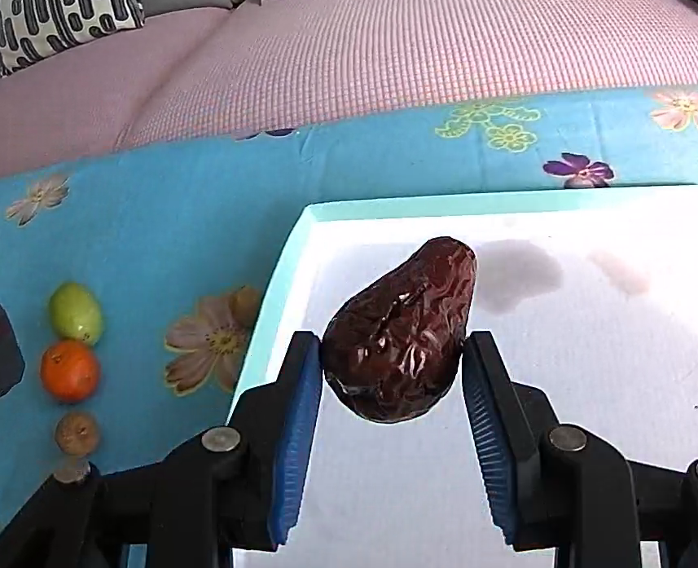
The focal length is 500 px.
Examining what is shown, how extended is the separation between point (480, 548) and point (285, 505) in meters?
0.14

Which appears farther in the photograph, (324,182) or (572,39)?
(572,39)

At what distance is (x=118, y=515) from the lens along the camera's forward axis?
71 mm

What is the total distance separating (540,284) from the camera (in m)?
0.25

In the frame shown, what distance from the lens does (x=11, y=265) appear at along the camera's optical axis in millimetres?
379

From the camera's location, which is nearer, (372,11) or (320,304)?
(320,304)

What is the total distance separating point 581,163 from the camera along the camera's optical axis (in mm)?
308

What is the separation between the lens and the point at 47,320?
32.6 centimetres

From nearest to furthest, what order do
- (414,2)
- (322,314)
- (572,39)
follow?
1. (322,314)
2. (572,39)
3. (414,2)

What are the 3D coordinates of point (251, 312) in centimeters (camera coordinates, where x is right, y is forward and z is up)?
(-5.5, 27.7, -1.7)

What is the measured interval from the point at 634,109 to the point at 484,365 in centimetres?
33.6

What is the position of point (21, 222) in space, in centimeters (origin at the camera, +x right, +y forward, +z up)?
(-33.0, 42.0, 5.0)

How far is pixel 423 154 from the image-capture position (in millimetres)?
349

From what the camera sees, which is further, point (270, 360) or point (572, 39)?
point (572, 39)

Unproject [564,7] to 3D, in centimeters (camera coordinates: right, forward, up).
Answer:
(23.7, 45.3, 30.1)

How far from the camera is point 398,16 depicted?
1.673ft

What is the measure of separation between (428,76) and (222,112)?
0.707 ft

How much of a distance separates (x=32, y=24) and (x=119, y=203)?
69.6 centimetres

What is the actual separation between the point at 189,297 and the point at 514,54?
0.37 meters

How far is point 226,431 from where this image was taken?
8.5 cm

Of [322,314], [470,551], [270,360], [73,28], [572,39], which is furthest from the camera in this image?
[73,28]

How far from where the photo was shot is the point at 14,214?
43.2 centimetres

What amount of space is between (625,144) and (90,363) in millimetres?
387
